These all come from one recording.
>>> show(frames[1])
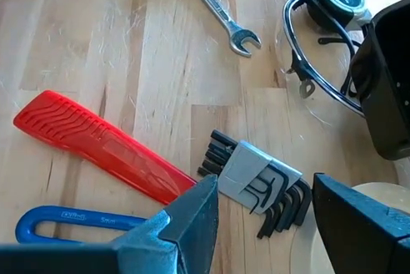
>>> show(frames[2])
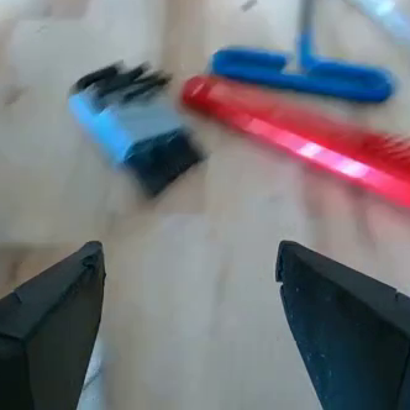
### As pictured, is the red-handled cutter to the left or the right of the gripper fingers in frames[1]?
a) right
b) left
b) left

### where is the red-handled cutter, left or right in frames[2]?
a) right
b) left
a) right

